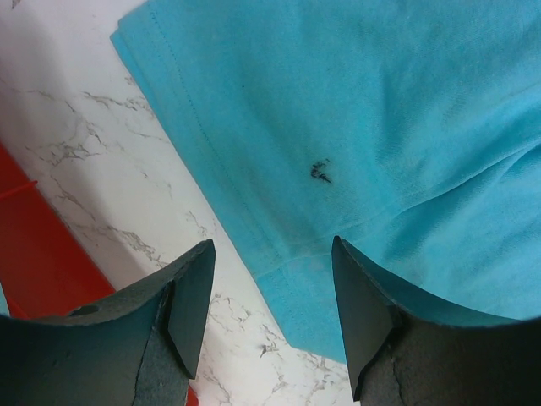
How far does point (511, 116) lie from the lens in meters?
0.145

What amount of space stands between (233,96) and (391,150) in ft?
0.270

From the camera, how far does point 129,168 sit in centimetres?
19.4

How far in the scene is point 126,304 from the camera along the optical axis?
0.256 feet

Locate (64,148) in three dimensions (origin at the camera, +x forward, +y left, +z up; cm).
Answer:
(19.7, 12.7, 3.4)

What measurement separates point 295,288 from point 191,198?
0.271ft

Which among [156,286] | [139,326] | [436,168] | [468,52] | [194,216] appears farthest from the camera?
[194,216]

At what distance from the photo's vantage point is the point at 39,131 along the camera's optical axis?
19.6 centimetres

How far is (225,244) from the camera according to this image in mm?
202

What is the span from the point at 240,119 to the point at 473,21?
110mm

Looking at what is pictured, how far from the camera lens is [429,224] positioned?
0.563 feet

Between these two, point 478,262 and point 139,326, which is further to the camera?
point 478,262

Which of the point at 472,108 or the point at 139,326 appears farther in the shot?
the point at 472,108

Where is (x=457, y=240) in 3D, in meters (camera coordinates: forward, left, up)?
(0.173, -0.096, -0.019)

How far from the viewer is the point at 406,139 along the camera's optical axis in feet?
0.516

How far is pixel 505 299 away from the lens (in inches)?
7.13

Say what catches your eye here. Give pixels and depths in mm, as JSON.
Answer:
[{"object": "red bin", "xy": [34, 262], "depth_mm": 183}]

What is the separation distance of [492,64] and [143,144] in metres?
0.175
